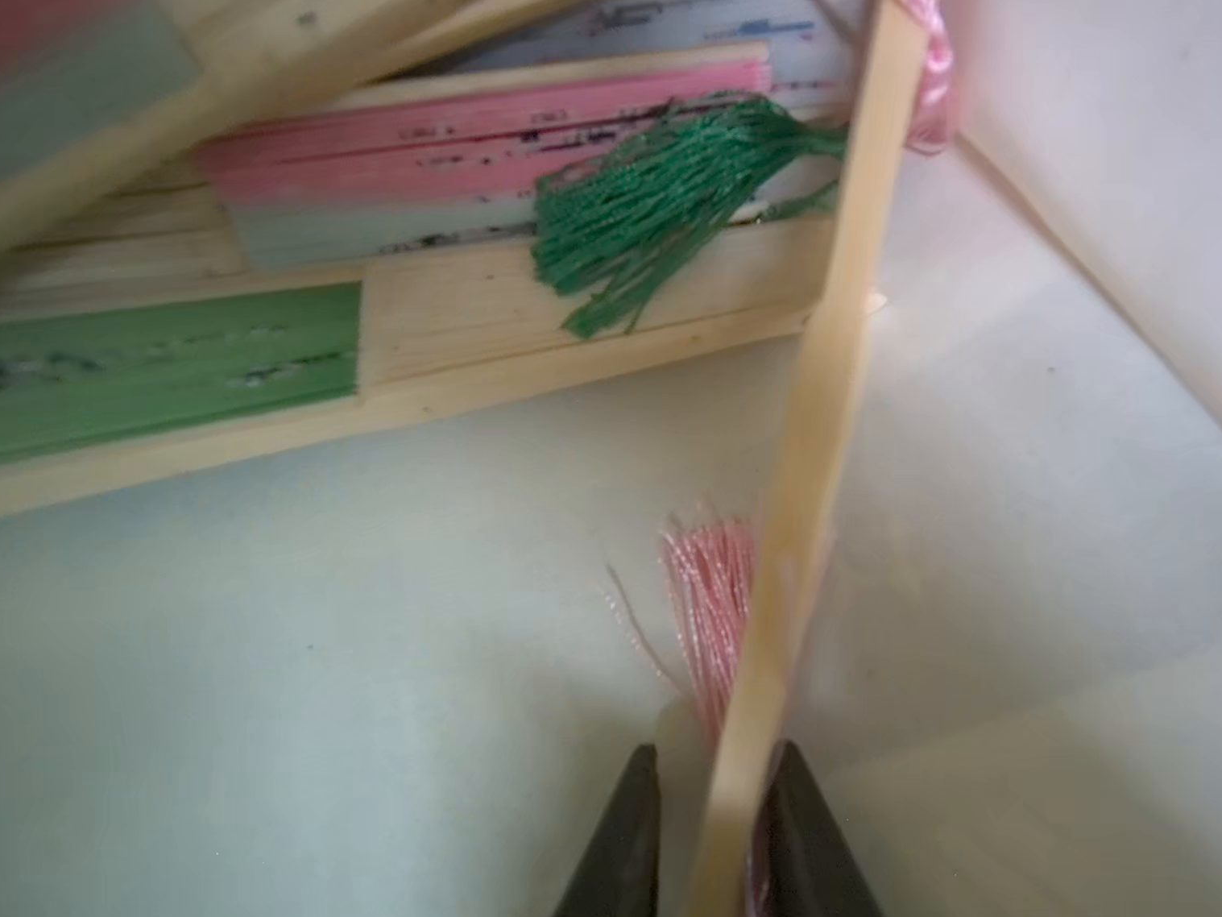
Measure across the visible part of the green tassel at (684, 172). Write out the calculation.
Actual size: about 5.6 cm
Edge pixels: (548, 284), (771, 102)
Size in pixels = sqrt((771 - 548)^2 + (284 - 102)^2) = 288 px
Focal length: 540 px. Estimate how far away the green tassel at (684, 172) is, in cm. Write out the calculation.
Distance = focal length * actual size / size in pixels = 540 * 5.6 / 288 = 10.5 cm
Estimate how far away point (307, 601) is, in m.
0.102
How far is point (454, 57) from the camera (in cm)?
9.9
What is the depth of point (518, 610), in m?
0.110
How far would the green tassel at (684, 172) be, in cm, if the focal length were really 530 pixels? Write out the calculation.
Distance = focal length * actual size / size in pixels = 530 * 5.6 / 288 = 10.3 cm
